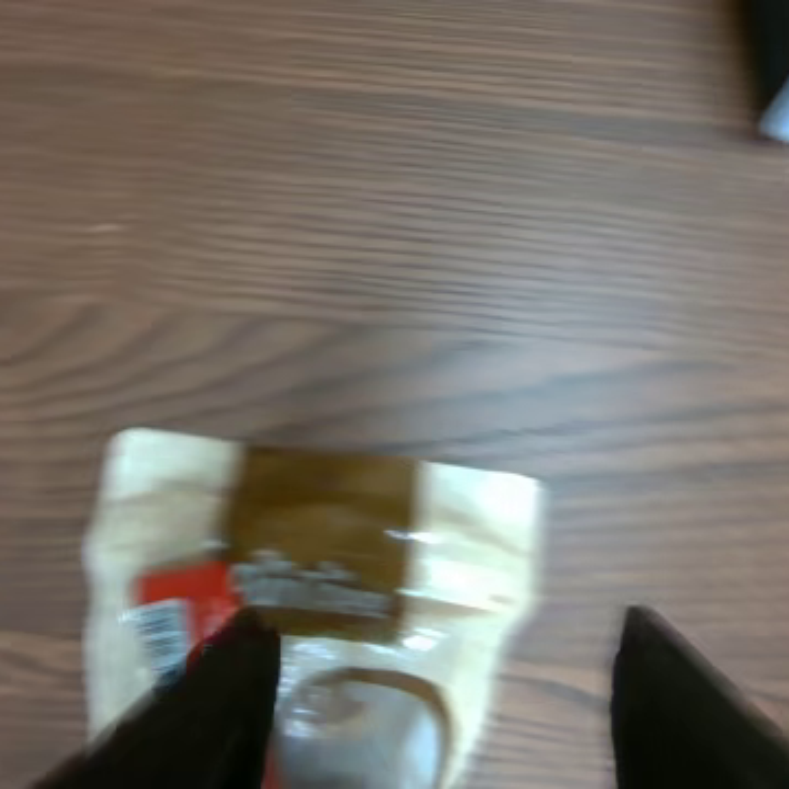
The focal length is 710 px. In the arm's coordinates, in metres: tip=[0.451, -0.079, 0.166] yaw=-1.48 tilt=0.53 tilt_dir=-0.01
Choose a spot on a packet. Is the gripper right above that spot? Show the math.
Packet: pixel (375, 549)
Where the gripper would land: (403, 527)
Error right in the image ≈ -0.010 m
Error up in the image ≈ -0.007 m
Image right, in the arm's axes = (cos(yaw), sin(yaw)) = (cos(-1.48), sin(-1.48)) = (0.091, -0.996)
Image up, in the arm's axes = (-sin(yaw), cos(yaw)) = (0.996, 0.091)
Move = error right × image right + error up × image up = -0.010 × (0.091, -0.996) + (-0.007) × (0.996, 0.091) = (-0.008, 0.009) m
New position = tip + move = (0.451, -0.079) + (-0.008, 0.009) = (0.443, -0.070) m
Distance to move = √((-0.008)² + 0.009²) = 0.012 m
Lined up (within 0.02 m)? 0.012 < 0.02, so yes
